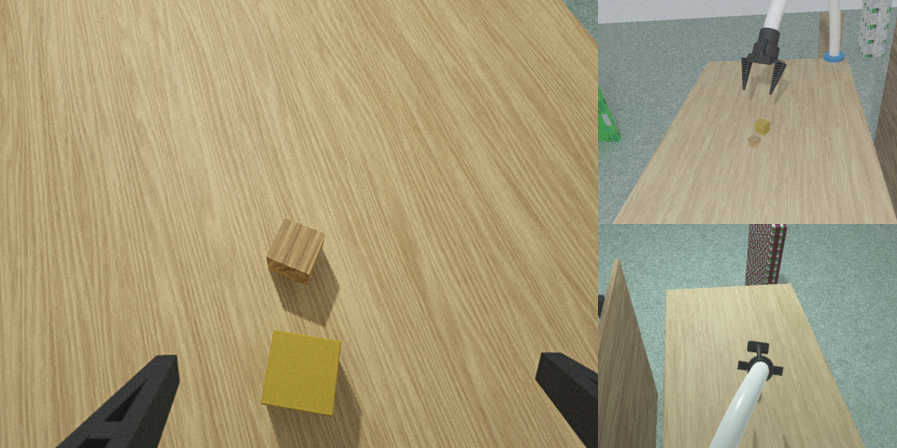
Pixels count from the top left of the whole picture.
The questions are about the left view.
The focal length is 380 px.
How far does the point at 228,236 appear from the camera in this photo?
0.822ft

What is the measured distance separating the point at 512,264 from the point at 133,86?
0.997ft

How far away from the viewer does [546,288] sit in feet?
0.796

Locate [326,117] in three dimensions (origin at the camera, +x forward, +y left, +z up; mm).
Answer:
(290, -21, 82)

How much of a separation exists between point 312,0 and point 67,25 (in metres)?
0.210

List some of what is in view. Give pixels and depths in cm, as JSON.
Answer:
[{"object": "block", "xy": [302, 373], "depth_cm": 18.7}]

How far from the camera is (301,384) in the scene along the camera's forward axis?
185 mm

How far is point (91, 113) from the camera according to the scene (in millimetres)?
285

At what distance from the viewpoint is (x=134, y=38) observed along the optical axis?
1.035 feet

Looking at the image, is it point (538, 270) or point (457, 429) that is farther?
point (538, 270)

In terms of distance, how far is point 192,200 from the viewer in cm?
26.0

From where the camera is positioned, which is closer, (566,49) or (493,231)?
(493,231)

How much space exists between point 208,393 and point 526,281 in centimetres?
20.7

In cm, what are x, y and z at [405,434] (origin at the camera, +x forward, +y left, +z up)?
(20.9, -5.8, -11.6)

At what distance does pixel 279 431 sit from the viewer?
0.208 meters

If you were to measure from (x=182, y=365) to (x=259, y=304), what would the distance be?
5.6 cm

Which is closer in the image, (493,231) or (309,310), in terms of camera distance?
(309,310)

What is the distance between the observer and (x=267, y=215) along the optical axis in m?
0.257
